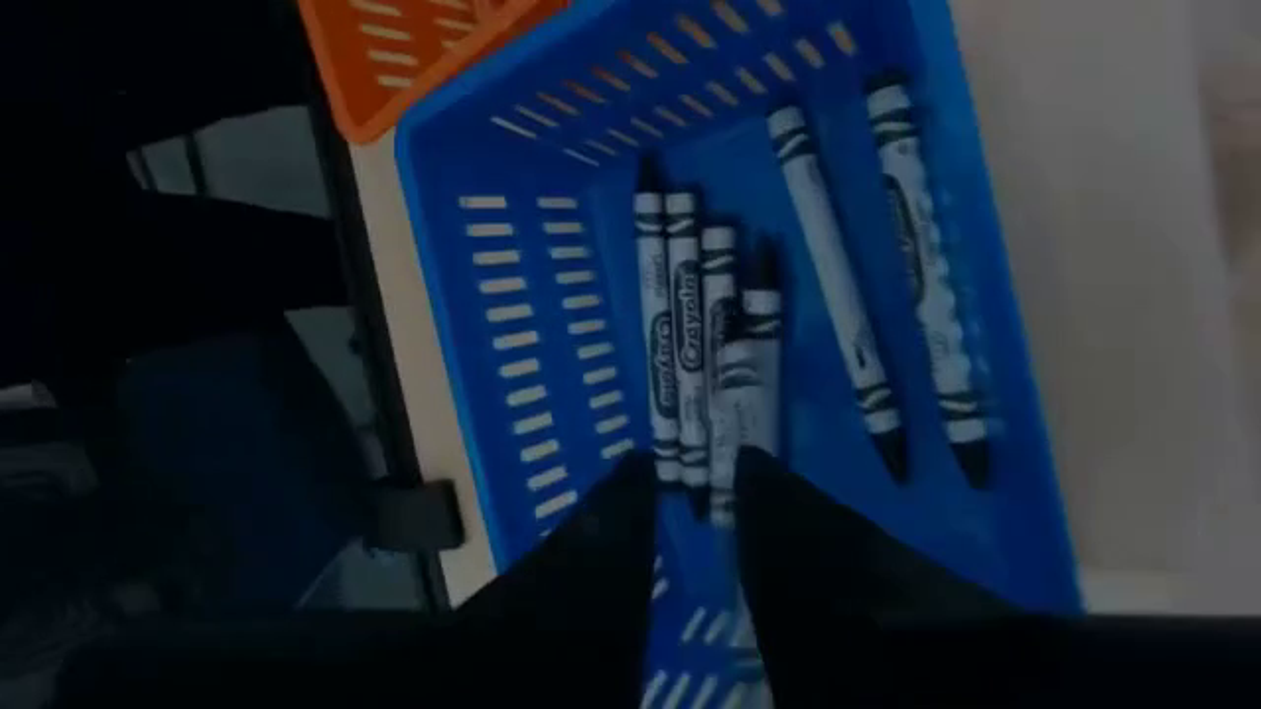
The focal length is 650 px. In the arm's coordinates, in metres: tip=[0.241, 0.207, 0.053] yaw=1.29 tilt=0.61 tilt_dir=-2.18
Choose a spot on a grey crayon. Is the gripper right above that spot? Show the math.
Grey crayon: at (733, 402)
Going straight down, the gripper lands at: (816, 396)
Gap right in the image ~ -0.018 m
Gap up in the image ~ -0.002 m
Image right, in the arm's axes = (cos(yaw), sin(yaw)) = (cos(1.29), sin(1.29)) = (0.277, 0.961)
Image up, in the arm's axes = (-sin(yaw), cos(yaw)) = (-0.961, 0.277)
Move = gap right * image right + gap up * image up = -0.018 * (0.277, 0.961) + (-0.002) * (-0.961, 0.277) = (-0.003, -0.018) m
New position = tip + move = (0.241, 0.207) + (-0.003, -0.018) = (0.238, 0.189) m
Distance to move = sqrt((-0.003)**2 + (-0.018)**2) = 0.018 m
Lined up (within 0.02 m)? 0.018 < 0.02, so yes
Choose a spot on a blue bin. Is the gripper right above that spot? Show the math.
Blue bin: at (995, 394)
Going straight down, the gripper lands at: (816, 396)
Gap right in the image ~ 0.042 m
Gap up in the image ~ 0.016 m
Image right, in the arm's axes = (cos(yaw), sin(yaw)) = (cos(1.29), sin(1.29)) = (0.277, 0.961)
Image up, in the arm's axes = (-sin(yaw), cos(yaw)) = (-0.961, 0.277)
Move = gap right * image right + gap up * image up = 0.042 * (0.277, 0.961) + 0.016 * (-0.961, 0.277) = (-0.004, 0.045) m
New position = tip + move = (0.241, 0.207) + (-0.004, 0.045) = (0.237, 0.252) m
Distance to move = sqrt((-0.004)**2 + 0.045**2) = 0.045 m
Lined up (within 0.02 m)? 0.045 >= 0.02, so no
